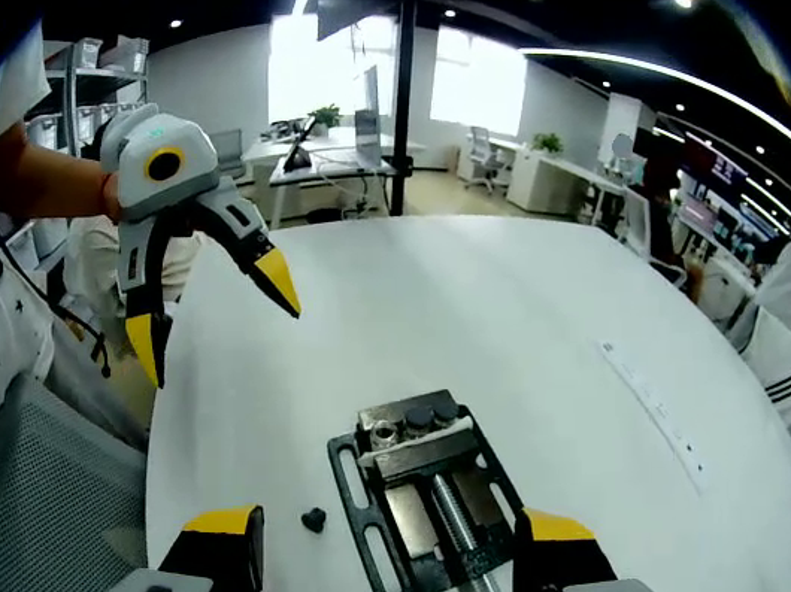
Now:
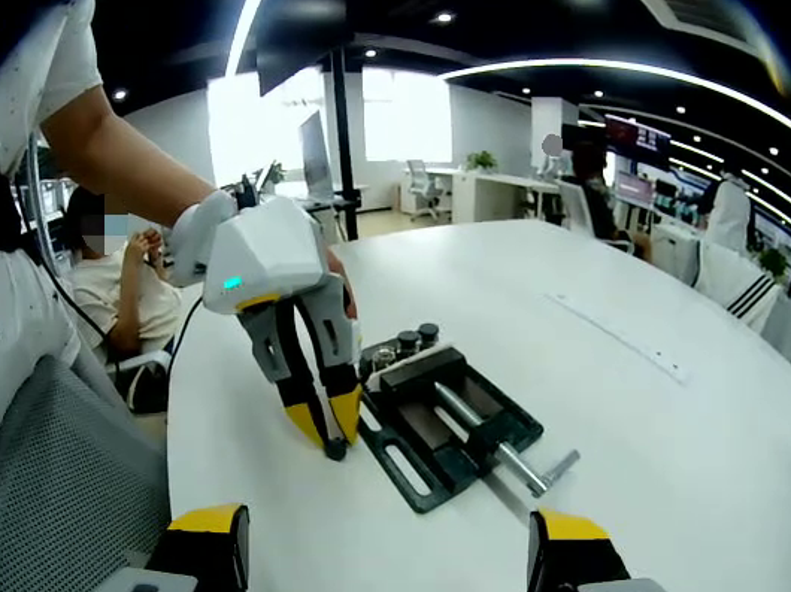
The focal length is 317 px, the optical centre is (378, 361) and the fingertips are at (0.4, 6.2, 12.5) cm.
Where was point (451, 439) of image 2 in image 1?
[435, 547]
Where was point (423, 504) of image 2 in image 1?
out of view
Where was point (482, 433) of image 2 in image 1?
[467, 560]
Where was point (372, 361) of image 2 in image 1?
[370, 433]
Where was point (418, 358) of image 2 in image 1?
[424, 441]
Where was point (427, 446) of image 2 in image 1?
[407, 551]
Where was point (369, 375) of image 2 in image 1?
[363, 451]
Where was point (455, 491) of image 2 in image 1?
out of view
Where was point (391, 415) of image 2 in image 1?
[380, 498]
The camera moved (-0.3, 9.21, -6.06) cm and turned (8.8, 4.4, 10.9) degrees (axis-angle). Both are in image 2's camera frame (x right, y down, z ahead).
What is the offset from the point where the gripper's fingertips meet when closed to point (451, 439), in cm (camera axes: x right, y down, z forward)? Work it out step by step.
Match in image 1: (435, 547)
Lens distortion: too large to triangulate
Depth by eye ≈ 23.8 cm
Right of the camera ≈ 5.6 cm
Down from the camera ≈ 6.0 cm
From the fingertips = (right, down, depth) - fingertips = (5.6, 6.0, 23.8) - (0.4, 6.2, 12.5) = (5.2, -0.2, 11.3) cm
Between the fingers? no
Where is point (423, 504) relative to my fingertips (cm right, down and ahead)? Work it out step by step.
Match in image 1: out of view, so can't triangulate
Depth by eye ≈ 21.2 cm
Right of the camera ≈ 3.2 cm
Down from the camera ≈ 10.4 cm
From the fingertips = (right, down, depth) - fingertips = (3.2, 10.4, 21.2) - (0.4, 6.2, 12.5) = (2.8, 4.2, 8.7) cm
Between the fingers? no
